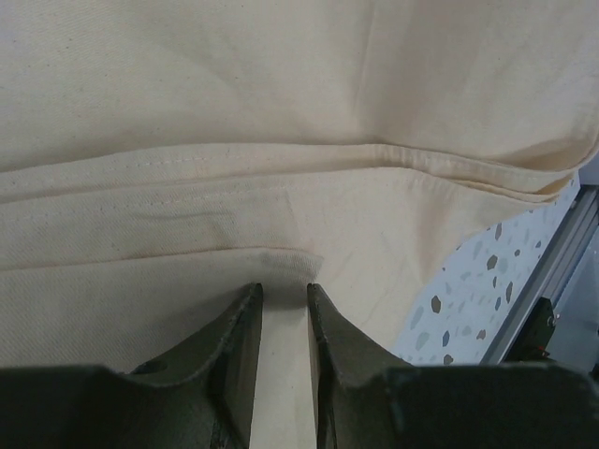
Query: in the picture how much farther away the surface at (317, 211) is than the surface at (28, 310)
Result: The surface at (317, 211) sits 5.8 centimeters further back.
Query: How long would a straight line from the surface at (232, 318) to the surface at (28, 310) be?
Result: Around 6.2 centimeters.
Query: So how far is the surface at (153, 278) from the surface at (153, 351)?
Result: Approximately 2.7 centimeters.
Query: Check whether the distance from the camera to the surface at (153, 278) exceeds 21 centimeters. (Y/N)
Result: N.
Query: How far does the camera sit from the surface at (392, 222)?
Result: The camera is 19.6 centimeters from the surface at (392, 222).
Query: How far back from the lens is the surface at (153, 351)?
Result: Estimated at 13.3 centimeters.
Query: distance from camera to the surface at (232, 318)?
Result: 10.3 centimeters or so.
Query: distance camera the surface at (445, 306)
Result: The depth is 33.2 centimeters.
